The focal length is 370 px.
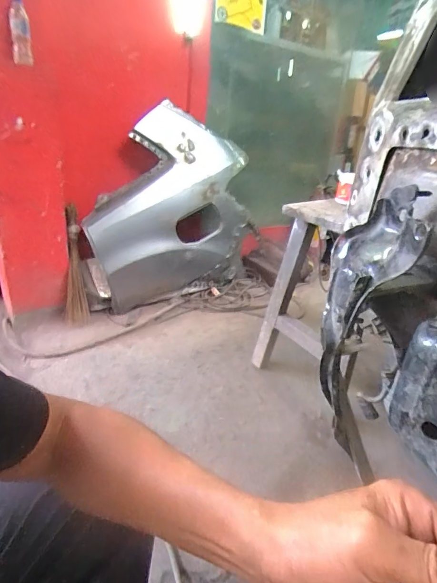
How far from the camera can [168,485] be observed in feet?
0.910

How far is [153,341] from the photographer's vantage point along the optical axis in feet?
4.603

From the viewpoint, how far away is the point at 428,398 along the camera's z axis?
0.273m

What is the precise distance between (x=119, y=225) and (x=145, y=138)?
38.3cm

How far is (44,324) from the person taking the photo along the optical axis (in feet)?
5.135

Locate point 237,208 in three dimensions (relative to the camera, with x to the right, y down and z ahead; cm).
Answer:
(9.2, -39.5, 175.1)

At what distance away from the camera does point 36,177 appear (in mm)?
1322

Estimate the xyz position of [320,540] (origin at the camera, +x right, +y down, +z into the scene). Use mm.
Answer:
(53, 130, 193)

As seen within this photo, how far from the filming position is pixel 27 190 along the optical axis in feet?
4.389

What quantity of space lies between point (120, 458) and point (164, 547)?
0.575 m

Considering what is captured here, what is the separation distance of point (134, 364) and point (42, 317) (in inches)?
21.30

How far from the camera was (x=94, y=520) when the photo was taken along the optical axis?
0.413m

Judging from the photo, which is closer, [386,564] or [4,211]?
[386,564]

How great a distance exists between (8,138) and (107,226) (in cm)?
48.8

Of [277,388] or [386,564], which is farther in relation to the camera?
[277,388]

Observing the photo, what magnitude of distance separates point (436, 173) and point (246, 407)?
97.2 cm

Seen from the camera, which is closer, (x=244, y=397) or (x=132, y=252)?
(x=244, y=397)

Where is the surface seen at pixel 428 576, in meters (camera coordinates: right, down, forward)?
(0.100, 0.136, 0.175)

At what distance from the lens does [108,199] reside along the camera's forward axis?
5.134 ft

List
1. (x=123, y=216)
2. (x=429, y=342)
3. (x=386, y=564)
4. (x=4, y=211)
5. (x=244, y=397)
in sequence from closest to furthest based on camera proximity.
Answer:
(x=386, y=564) → (x=429, y=342) → (x=244, y=397) → (x=4, y=211) → (x=123, y=216)

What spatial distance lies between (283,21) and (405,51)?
2.407m

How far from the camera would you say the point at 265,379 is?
129.3 centimetres

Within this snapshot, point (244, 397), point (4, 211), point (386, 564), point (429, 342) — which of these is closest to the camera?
point (386, 564)
